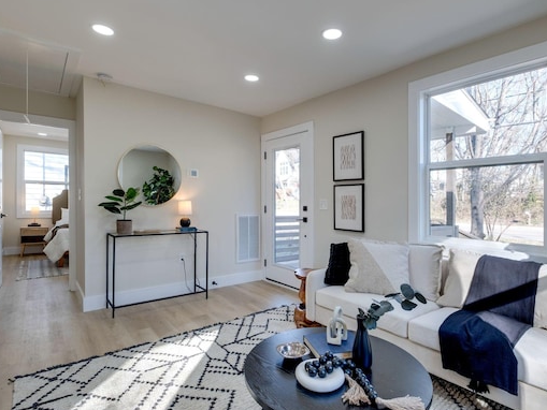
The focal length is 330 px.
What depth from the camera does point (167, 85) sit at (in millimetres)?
3721

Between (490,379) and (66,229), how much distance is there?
636cm

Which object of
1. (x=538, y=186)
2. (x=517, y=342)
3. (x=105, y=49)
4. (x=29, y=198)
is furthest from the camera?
(x=29, y=198)

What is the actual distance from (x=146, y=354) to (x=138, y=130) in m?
2.51

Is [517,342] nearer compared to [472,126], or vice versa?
[517,342]

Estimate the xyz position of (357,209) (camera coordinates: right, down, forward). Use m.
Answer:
(0.92, 0.05, 3.56)

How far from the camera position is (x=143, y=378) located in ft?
7.23

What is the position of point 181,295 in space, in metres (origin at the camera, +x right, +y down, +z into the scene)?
(-1.16, 1.14, 4.12)

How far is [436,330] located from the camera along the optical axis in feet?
6.55

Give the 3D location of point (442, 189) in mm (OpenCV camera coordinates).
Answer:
(1552, -143, 2979)

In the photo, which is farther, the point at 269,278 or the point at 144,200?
the point at 269,278

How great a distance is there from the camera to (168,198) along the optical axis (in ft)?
13.4

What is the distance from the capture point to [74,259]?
4199 millimetres

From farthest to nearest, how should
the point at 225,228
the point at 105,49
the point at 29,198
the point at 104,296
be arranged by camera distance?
the point at 29,198 → the point at 225,228 → the point at 104,296 → the point at 105,49

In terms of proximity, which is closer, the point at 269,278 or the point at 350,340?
the point at 350,340

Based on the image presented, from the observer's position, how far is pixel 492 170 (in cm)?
265

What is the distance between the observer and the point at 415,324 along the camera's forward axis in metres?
2.11

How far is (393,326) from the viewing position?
7.35 feet

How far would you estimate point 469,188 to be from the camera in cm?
280

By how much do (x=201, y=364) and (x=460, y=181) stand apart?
2615mm

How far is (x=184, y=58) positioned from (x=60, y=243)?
4.35m

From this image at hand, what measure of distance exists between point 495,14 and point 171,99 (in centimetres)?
338

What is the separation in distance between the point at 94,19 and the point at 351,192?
2781 millimetres
